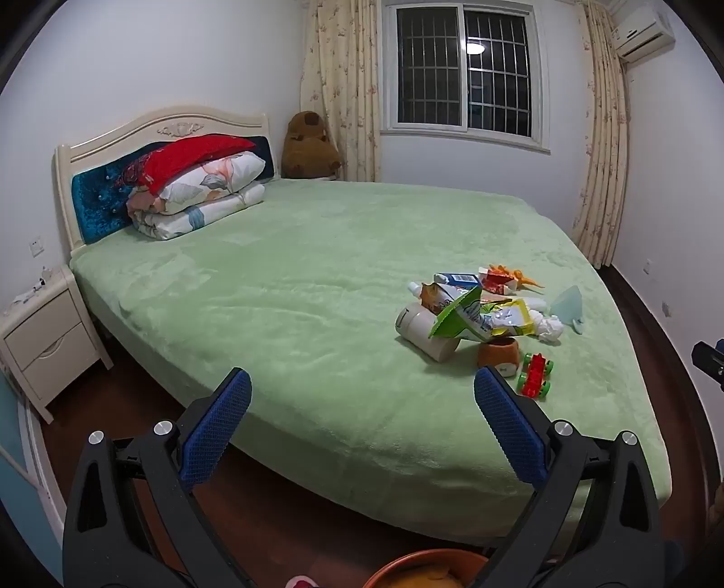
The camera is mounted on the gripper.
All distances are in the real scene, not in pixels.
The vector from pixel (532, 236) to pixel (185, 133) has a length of 2.00 m.
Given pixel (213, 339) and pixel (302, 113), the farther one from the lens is pixel (302, 113).
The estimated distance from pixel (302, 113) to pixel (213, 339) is 2.55 m.
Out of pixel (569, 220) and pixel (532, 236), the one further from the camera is pixel (569, 220).
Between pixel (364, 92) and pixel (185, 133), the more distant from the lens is pixel (364, 92).
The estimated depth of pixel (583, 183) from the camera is 1.66 m.
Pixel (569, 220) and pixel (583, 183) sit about 0.37 m from each other.
